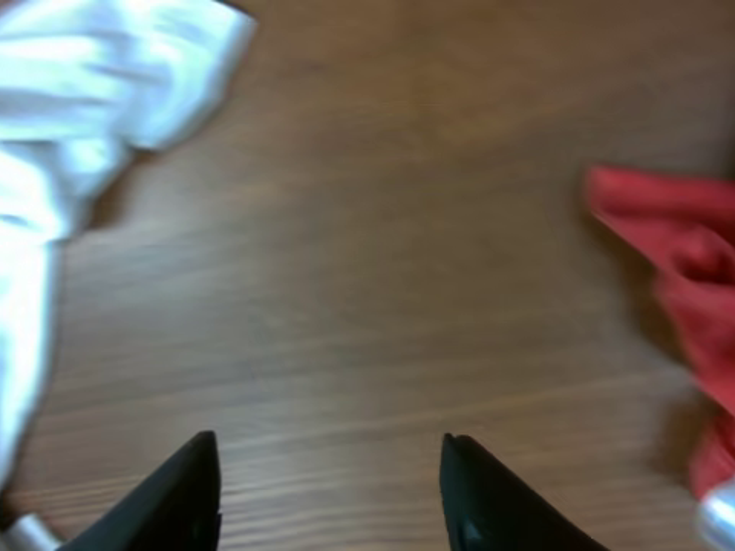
Question: How far into the scene is point (666,319), counting from the camera (centimetres)?
Answer: approx. 21.8 cm

Question: How far into the scene is point (336,164), counting from the camera (centimetres)?
Answer: approx. 22.5 cm

Question: How far into the scene is point (533,241), counting from the camera (centimetres)?
Answer: approx. 21.9 cm

Question: How far into the scene is point (513,290), counting from the camera (centimetres)?
Answer: approx. 22.6 cm

